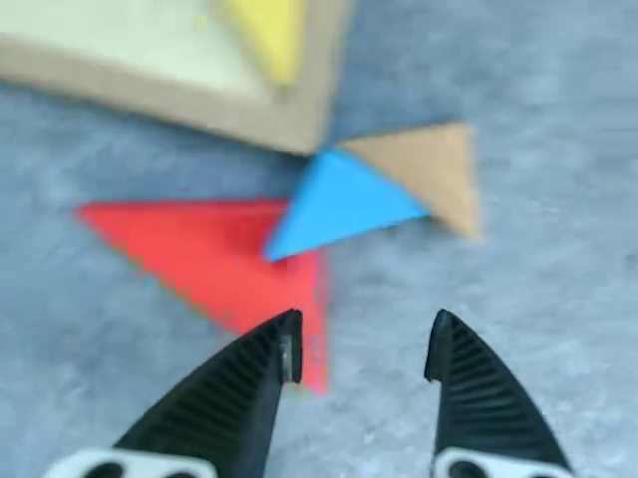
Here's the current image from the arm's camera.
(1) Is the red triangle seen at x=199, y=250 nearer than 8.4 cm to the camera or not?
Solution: no
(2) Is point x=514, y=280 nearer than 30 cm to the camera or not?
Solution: yes
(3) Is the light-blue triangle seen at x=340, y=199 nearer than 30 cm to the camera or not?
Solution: yes
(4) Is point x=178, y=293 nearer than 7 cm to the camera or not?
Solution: no
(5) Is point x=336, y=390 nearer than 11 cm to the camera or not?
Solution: no
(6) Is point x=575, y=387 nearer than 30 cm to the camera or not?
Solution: yes
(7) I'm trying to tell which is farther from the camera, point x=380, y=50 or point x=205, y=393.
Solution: point x=380, y=50
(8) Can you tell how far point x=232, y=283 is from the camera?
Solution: 13.5 cm
